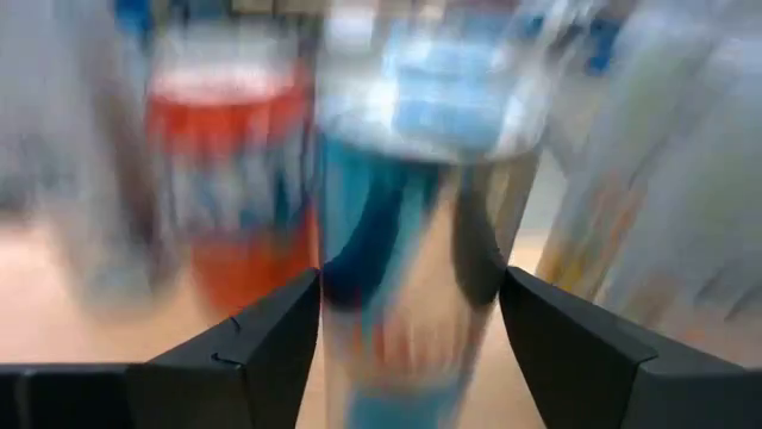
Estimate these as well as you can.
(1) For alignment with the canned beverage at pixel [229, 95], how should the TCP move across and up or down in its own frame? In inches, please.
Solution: It's 2.4 inches to the left and 1.9 inches up in the gripper's frame.
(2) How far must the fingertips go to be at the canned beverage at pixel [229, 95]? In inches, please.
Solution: 3.5 inches from the fingertips.
